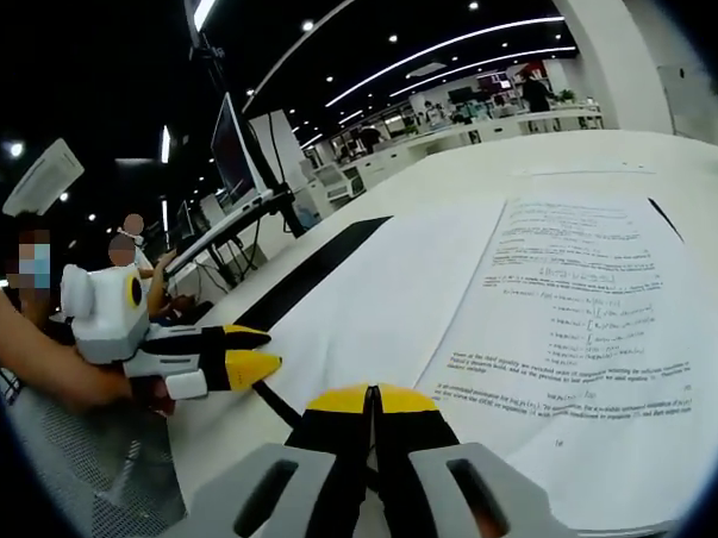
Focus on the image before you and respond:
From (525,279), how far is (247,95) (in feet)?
15.101

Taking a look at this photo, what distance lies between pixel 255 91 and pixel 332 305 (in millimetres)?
4363

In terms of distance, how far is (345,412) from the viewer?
80 millimetres

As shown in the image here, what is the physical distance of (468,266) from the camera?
18.2 centimetres

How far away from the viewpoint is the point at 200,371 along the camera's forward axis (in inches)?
5.54

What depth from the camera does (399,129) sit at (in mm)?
5263

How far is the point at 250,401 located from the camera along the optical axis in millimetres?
167

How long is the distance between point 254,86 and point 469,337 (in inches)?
177.91

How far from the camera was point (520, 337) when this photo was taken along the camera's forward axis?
105mm

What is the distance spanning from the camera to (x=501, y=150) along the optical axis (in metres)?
0.565

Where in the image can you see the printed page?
(598, 298)

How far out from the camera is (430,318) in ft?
0.502

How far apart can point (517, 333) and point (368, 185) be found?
288.3 centimetres

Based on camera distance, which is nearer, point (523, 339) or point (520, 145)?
point (523, 339)

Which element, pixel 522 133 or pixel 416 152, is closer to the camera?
pixel 522 133

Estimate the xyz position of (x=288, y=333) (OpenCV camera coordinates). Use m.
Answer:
(-0.066, 0.060, 0.224)

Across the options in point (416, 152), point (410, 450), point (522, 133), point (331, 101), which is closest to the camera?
point (410, 450)

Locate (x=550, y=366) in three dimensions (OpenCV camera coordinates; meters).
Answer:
(0.086, 0.043, 0.082)
